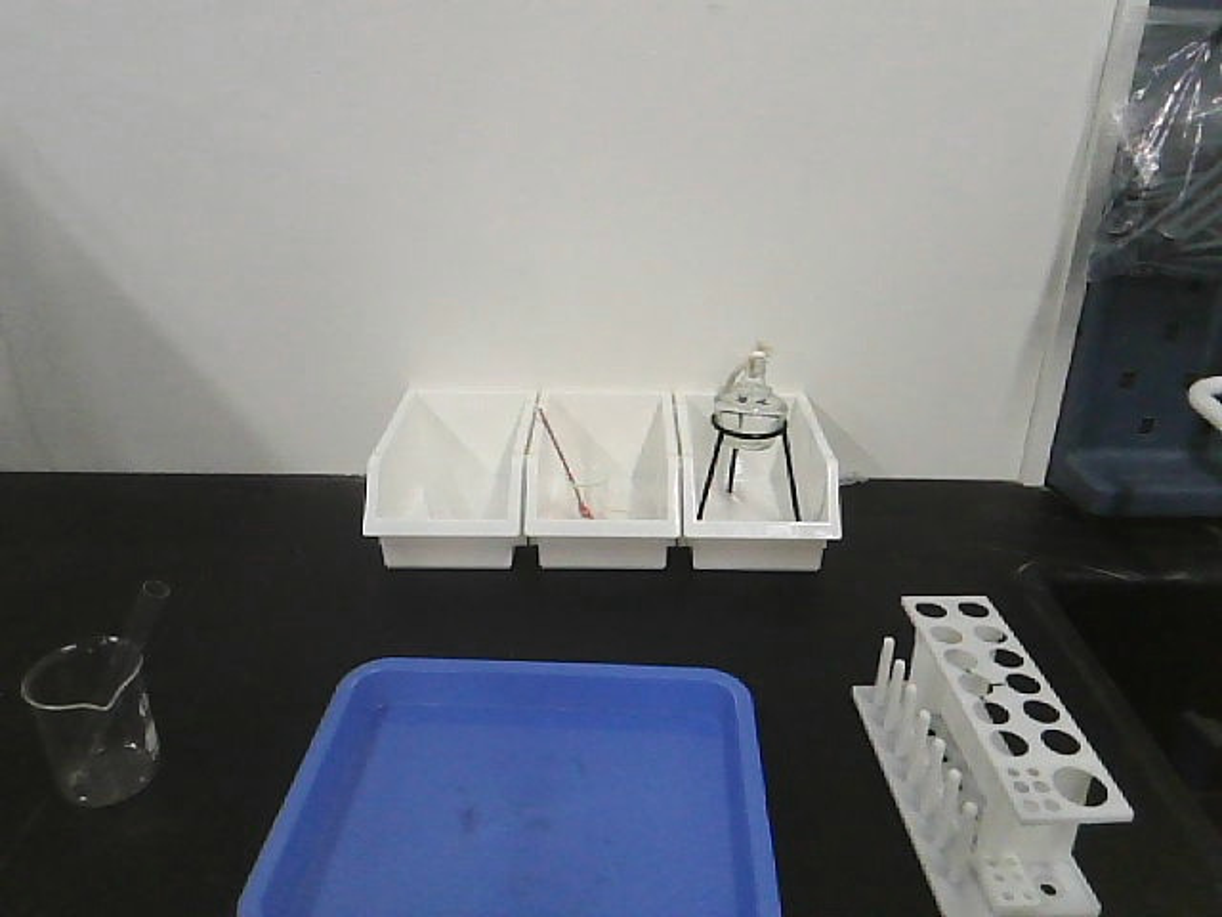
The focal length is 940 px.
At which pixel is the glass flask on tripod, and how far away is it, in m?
(751, 413), 1.005 m
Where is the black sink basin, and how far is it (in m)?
(1135, 658), 0.415 m
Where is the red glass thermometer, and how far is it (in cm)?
(581, 503), 104.6 cm
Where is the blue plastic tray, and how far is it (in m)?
(421, 761), 0.726 m
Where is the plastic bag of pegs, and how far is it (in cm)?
(1163, 220), 92.0 cm
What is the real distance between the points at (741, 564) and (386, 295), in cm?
49.4
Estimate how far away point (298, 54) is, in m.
0.966
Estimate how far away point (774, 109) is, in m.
0.976
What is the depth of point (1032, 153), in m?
0.992
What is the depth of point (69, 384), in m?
1.111
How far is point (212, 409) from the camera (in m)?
1.131
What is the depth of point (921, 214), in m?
1.023
